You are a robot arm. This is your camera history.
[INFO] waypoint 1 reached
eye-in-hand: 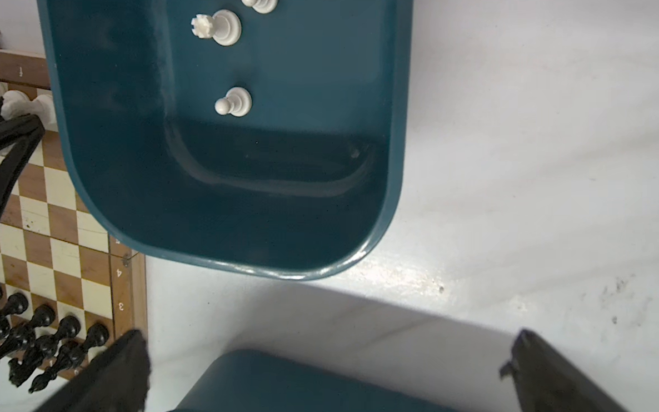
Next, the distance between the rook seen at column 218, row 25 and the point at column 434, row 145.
13.2 centimeters
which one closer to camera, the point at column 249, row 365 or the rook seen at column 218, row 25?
the rook seen at column 218, row 25
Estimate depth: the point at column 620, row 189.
18.3 centimeters
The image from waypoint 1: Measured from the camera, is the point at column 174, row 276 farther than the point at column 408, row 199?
yes
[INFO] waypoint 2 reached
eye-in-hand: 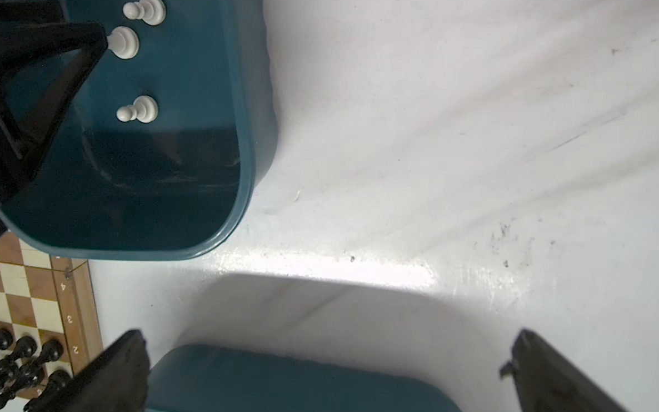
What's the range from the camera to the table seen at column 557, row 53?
17.2 centimeters
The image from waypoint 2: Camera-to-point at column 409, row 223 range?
22.1 centimeters
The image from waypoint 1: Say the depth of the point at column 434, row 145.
19.8 centimeters
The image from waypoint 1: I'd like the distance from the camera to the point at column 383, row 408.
24.0 centimeters
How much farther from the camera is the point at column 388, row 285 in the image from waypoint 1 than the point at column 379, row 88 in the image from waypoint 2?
3.9 centimeters
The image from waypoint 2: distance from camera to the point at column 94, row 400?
8.2 centimeters
